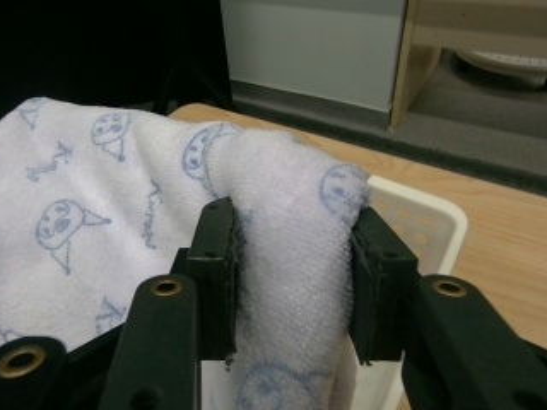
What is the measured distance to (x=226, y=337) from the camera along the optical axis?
0.260 feet

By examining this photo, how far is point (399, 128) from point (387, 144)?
85 millimetres

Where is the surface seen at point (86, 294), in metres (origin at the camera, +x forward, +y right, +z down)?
(0.116, -0.061, 0.029)

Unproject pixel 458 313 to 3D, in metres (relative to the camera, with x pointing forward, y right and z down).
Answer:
(0.064, 0.031, 0.018)

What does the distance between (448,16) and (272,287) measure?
4.161ft

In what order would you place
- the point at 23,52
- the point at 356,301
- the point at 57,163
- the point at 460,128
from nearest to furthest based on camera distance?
the point at 356,301, the point at 57,163, the point at 23,52, the point at 460,128

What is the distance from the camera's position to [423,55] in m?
1.39

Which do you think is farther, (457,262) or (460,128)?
(460,128)

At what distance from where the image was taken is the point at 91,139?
0.15 m

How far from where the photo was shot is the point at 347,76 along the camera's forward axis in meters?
1.33

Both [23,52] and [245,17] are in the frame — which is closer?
[23,52]

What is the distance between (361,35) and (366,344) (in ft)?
4.30

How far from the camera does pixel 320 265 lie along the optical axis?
8.5cm

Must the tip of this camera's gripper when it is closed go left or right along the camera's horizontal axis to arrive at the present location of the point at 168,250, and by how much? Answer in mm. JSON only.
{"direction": "left", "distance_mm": 36}

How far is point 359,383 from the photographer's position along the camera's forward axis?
9.29 inches

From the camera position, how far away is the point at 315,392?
0.269ft

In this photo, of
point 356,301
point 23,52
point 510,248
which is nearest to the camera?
point 356,301

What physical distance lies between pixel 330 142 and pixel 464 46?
3.148ft

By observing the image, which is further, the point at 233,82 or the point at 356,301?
the point at 233,82

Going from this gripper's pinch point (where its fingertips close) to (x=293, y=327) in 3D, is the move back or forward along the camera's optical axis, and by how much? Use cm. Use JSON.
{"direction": "back", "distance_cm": 2.9}

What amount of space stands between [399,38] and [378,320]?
1.29 metres

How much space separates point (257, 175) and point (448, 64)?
6.213ft

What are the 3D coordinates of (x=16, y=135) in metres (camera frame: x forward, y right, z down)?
(0.157, -0.114, -0.031)

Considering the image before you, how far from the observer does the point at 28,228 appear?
12.2cm

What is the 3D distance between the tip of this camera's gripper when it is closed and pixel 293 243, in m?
0.03

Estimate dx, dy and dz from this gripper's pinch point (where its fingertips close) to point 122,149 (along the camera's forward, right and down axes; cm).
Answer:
(2.5, -6.0, -3.0)

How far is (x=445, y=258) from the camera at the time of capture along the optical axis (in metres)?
0.20
